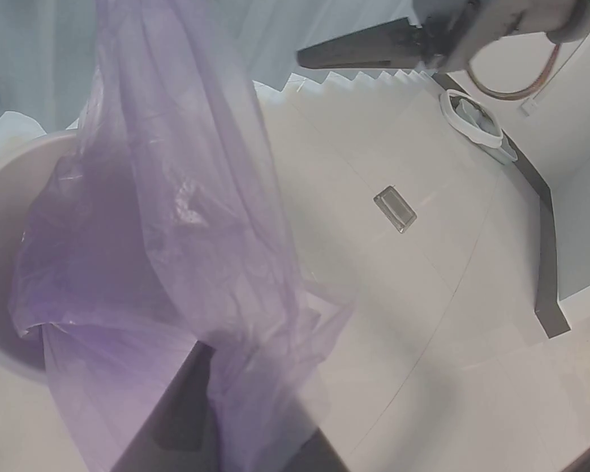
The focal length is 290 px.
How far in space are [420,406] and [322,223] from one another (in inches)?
16.91

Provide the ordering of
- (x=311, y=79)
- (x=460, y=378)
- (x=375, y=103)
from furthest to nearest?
(x=375, y=103)
(x=311, y=79)
(x=460, y=378)

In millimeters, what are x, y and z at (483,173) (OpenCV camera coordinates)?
(910, -260, 1298)

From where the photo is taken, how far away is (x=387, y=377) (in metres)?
0.547

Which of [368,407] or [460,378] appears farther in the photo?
[460,378]

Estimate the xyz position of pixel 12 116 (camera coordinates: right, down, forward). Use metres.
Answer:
(-0.534, -0.216, 0.359)

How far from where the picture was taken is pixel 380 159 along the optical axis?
897 millimetres

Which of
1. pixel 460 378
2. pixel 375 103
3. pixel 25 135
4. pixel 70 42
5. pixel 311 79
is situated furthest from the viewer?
pixel 375 103

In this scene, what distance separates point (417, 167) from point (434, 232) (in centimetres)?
27.0

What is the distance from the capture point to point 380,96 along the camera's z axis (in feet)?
3.819

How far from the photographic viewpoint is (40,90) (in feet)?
1.013

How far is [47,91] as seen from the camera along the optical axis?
30.6 cm

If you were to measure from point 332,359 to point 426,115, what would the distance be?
1261mm

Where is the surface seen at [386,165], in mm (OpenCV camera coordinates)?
(288, -210, 898)

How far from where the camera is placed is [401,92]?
132.0cm

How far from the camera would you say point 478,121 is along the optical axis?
158.5 centimetres

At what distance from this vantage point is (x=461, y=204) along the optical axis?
3.347ft

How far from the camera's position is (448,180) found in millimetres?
1065

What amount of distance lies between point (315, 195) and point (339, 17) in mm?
537

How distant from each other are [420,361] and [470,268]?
397 millimetres

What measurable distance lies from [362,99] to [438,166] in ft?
1.269

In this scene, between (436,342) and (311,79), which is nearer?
(436,342)

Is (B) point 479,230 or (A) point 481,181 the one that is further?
(A) point 481,181
